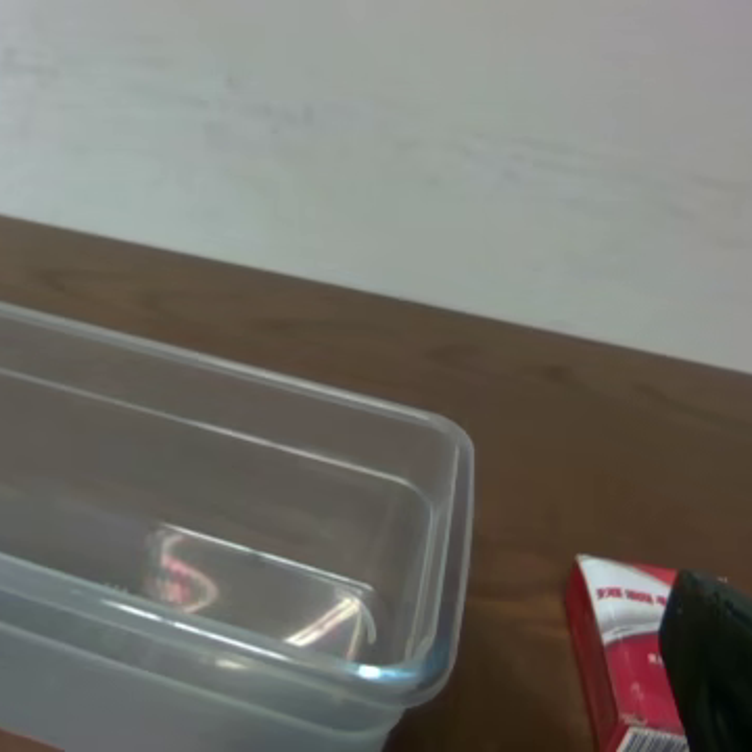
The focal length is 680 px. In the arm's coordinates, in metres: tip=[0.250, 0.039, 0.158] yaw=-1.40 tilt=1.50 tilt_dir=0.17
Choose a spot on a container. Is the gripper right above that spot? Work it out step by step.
Container: at (209, 510)
Where the gripper would land: below the picture
Offset right in the picture ~ -0.047 m
Offset up in the picture ~ 0.201 m
Picture right, in the arm's axes = (cos(yaw), sin(yaw)) = (cos(-1.40), sin(-1.40)) = (0.170, -0.985)
Picture up, in the arm's axes = (-sin(yaw), cos(yaw)) = (0.985, 0.170)
Move = offset right * picture right + offset up * picture up = -0.047 * (0.170, -0.985) + 0.201 * (0.985, 0.170) = (0.190, 0.080) m
New position = tip + move = (0.250, 0.039) + (0.190, 0.080) = (0.440, 0.119) m
Length of the move = sqrt(0.190**2 + 0.080**2) = 0.206 m
Lined up (within 0.02 m)? 0.206 >= 0.02, so no
